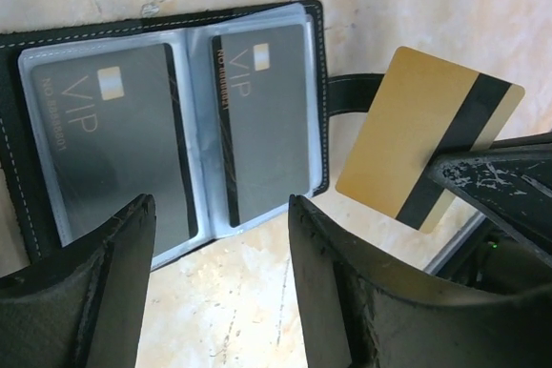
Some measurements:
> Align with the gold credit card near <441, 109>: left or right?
Right!
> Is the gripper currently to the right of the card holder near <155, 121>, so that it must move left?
Yes
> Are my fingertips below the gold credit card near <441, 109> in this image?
Yes.
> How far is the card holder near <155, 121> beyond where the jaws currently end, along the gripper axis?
Around 3.2 cm to go.
